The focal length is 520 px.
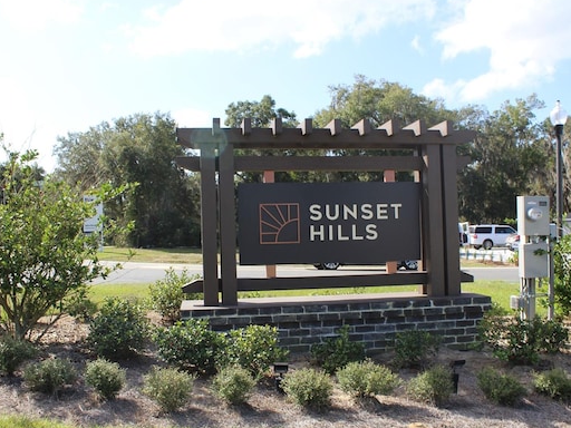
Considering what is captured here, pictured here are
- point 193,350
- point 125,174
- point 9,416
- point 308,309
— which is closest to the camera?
point 9,416

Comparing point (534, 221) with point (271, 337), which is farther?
point (534, 221)

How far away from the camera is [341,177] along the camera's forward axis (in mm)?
29787

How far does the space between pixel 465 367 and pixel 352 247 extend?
2018 millimetres

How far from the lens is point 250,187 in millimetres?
6880

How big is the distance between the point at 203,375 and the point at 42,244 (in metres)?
2.28

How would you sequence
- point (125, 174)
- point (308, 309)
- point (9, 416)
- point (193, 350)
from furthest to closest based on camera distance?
point (125, 174), point (308, 309), point (193, 350), point (9, 416)

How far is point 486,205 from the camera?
136ft

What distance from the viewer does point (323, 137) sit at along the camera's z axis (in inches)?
271

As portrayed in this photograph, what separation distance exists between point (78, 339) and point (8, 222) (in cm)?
176

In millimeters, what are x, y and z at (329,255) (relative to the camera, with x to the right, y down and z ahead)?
(588, 557, 6989)

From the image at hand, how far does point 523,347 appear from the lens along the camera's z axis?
5.96 meters

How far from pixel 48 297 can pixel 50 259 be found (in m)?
0.48

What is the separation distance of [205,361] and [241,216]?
2102 millimetres

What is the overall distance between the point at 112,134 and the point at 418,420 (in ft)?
121

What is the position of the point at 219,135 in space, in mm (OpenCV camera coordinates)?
(-843, -1002, 6677)

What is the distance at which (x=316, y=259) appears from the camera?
6985 mm

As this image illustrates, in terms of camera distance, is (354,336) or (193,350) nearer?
(193,350)

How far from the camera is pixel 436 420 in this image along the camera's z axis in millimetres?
4530

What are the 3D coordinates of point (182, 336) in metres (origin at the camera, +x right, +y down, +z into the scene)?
(-1.07, 1.27, 5.49)

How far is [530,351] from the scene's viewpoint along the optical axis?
5928mm

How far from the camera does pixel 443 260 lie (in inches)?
279
